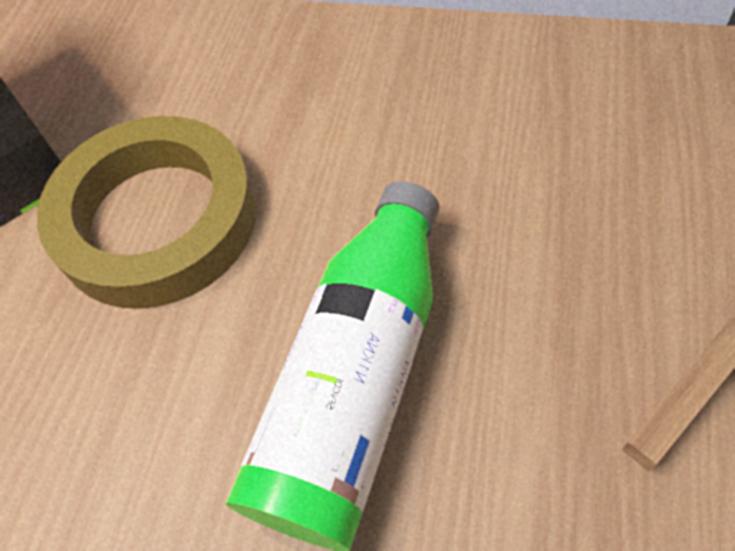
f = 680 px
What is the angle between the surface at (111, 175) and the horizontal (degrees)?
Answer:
90
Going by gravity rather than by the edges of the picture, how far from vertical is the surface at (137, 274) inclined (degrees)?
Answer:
90
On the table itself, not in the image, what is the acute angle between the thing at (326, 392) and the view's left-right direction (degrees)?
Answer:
71
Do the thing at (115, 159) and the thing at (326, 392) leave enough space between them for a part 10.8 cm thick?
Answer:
no
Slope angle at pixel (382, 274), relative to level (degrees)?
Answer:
13
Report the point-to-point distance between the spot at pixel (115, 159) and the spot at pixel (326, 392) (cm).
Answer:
20.5
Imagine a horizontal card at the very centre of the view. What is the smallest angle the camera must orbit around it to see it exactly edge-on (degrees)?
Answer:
59
